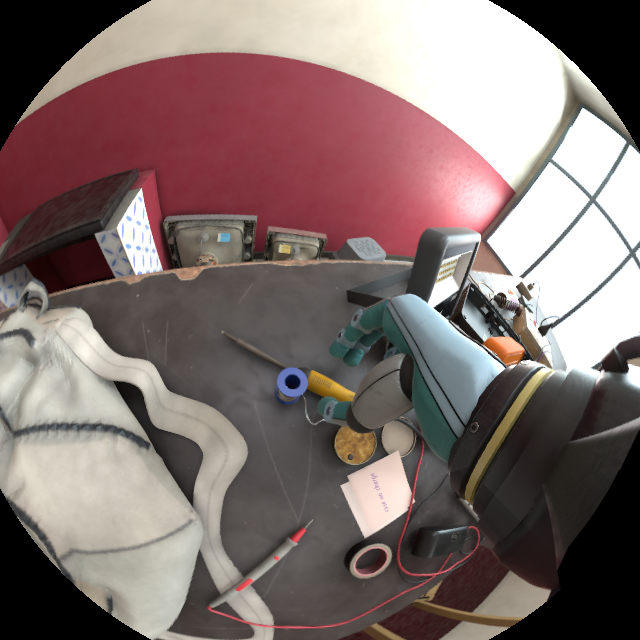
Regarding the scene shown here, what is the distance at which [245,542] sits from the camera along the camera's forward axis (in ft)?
0.38

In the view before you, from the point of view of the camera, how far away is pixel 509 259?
1494 mm

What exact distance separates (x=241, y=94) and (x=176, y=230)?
0.67 m

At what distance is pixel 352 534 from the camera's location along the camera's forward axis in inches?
5.58

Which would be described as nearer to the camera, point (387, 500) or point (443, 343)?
point (443, 343)

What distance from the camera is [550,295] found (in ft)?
3.74

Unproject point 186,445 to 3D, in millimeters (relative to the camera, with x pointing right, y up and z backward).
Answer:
(-123, -116, -151)

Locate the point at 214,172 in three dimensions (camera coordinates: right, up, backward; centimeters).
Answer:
(-47.6, 66.6, -74.6)

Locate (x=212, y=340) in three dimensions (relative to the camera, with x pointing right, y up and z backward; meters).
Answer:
(-0.116, -0.022, -0.214)

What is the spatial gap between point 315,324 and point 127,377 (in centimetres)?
21.1

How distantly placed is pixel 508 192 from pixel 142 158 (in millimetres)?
2640

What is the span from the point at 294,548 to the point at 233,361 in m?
0.20

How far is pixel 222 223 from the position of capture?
0.90m

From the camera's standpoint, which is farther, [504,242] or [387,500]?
[504,242]

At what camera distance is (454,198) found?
1.25 meters

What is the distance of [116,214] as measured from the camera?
0.41 meters

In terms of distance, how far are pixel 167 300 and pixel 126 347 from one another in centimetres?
7.7

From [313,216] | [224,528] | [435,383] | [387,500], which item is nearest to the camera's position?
[435,383]

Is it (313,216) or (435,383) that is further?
(313,216)

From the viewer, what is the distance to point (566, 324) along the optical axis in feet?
3.28

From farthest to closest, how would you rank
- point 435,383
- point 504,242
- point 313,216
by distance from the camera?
point 504,242 → point 313,216 → point 435,383

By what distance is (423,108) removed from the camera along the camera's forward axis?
641 millimetres

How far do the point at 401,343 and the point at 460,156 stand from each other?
5.217ft
